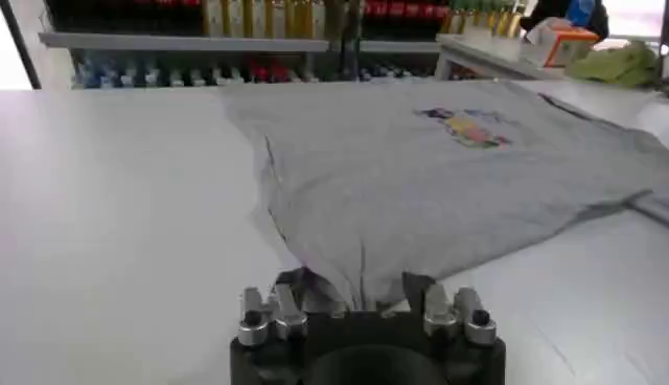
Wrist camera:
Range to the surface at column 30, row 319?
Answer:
18.3 centimetres
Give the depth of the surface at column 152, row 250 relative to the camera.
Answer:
23.0 centimetres
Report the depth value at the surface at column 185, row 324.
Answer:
18.9 centimetres
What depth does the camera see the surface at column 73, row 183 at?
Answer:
28.0 centimetres
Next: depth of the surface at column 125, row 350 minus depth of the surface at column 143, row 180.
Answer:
-11.7 centimetres
